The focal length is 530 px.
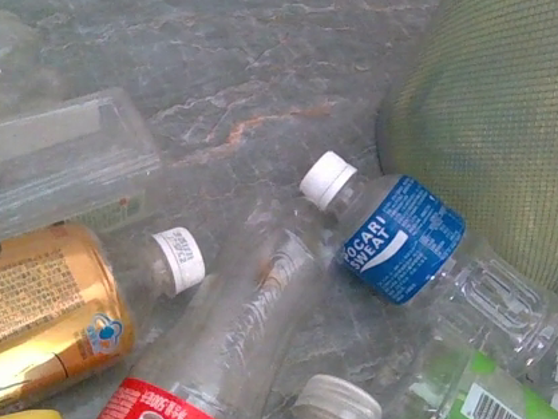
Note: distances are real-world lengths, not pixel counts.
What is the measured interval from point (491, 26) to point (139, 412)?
0.762 feet

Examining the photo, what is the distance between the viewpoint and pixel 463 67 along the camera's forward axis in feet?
0.893

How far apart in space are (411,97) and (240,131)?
0.112 m

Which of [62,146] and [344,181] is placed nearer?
[62,146]

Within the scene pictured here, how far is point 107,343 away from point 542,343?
0.711 ft

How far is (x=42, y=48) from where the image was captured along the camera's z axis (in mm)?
339

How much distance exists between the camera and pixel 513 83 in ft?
0.792

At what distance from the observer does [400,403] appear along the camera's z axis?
24.7cm

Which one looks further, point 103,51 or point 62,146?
point 103,51

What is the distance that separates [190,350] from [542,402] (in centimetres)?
17.8

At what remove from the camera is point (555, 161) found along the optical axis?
0.753 ft

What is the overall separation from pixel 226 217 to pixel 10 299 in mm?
137

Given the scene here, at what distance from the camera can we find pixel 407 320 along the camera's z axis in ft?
0.937

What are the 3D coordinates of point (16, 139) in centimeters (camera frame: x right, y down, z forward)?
(-11.8, -3.1, 24.6)

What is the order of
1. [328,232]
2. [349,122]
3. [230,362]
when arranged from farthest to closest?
[349,122] → [328,232] → [230,362]

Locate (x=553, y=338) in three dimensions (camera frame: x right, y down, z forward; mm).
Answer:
(147, 69, 269)

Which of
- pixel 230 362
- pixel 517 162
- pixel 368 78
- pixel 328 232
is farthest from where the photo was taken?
pixel 368 78

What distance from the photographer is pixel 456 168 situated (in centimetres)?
28.5

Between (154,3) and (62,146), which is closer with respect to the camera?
(62,146)

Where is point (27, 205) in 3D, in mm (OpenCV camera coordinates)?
(-109, -1, 236)

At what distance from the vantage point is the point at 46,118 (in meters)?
0.256

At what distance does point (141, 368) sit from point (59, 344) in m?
0.034

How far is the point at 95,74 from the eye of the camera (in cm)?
34.1
